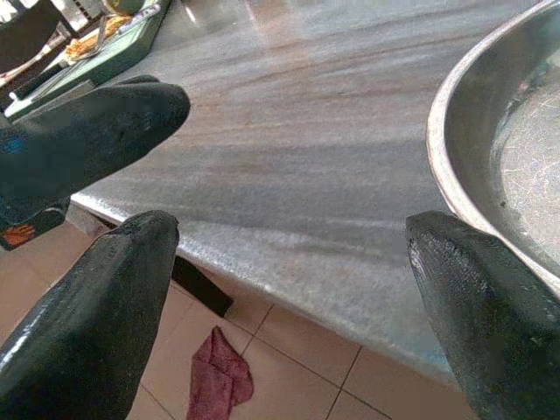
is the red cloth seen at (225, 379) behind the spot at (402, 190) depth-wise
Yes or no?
Yes.

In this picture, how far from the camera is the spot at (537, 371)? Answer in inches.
2.2

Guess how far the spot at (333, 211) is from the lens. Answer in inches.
5.8

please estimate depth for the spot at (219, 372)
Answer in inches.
37.7

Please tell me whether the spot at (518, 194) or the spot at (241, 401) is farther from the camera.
spot at (241, 401)

